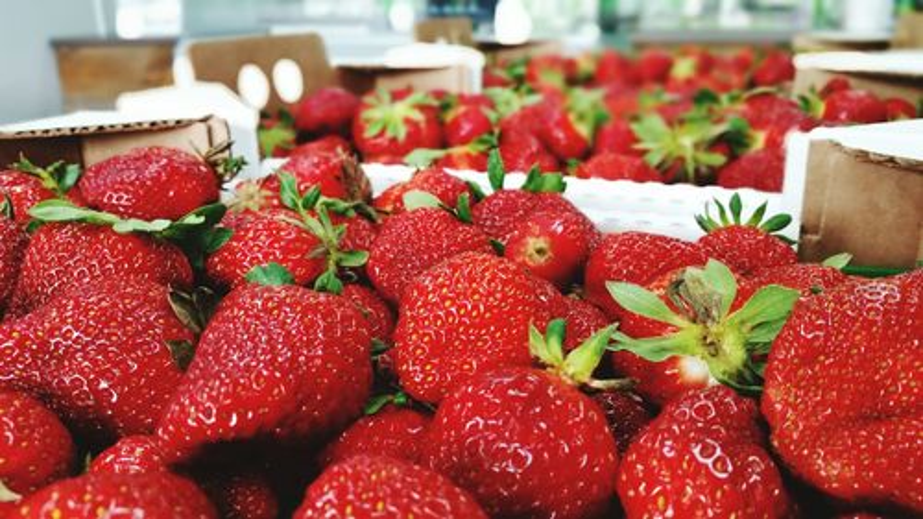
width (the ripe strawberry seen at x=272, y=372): 0.033 m
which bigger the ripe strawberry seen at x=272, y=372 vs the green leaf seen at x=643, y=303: the ripe strawberry
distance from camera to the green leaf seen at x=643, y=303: 0.284 m
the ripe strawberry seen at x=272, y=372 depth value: 0.267 m
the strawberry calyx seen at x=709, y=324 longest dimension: 0.034 m
